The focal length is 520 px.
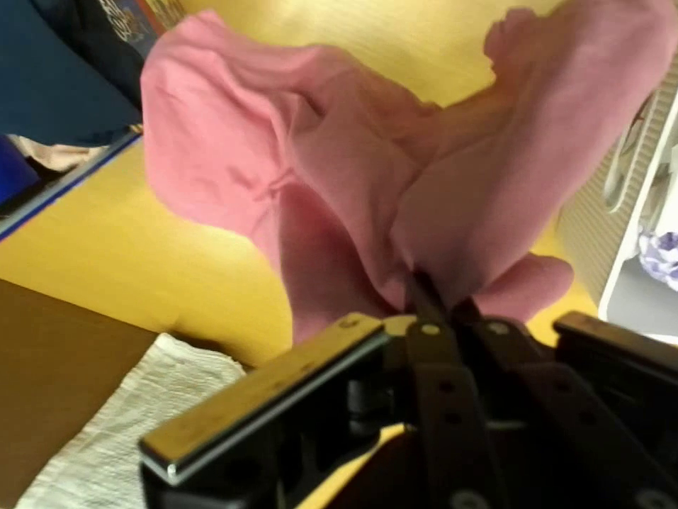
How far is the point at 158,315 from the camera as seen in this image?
0.647 metres

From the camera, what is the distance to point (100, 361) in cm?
58.9

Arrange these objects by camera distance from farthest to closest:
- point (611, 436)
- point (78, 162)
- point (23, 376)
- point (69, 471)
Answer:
1. point (23, 376)
2. point (69, 471)
3. point (78, 162)
4. point (611, 436)

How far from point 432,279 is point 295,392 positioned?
7.0 centimetres

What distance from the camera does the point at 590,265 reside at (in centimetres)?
45.9

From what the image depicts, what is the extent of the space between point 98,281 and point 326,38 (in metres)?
0.392

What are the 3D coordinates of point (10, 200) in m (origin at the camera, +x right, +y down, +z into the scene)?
(-0.244, -0.040, 0.392)

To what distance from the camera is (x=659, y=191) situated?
14.55 inches

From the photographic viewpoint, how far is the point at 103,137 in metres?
0.326

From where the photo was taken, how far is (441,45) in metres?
0.489

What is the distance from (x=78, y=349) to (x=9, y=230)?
26.6cm

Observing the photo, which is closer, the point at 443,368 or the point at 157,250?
the point at 443,368

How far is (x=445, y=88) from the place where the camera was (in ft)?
1.658

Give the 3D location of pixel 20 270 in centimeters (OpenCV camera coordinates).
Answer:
(-38.5, 1.9, 63.7)

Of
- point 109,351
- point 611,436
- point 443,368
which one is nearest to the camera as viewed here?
point 611,436

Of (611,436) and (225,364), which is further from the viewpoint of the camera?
(225,364)

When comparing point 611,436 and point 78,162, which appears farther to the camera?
point 78,162

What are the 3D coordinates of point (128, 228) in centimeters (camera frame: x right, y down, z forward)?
(-24.1, -3.0, 60.0)

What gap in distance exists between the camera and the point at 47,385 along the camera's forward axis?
1.769 ft

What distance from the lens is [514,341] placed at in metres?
0.124

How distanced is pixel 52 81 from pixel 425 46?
32.8 cm

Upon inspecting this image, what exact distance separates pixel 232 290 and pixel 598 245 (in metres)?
0.397

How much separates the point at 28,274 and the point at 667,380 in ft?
2.276
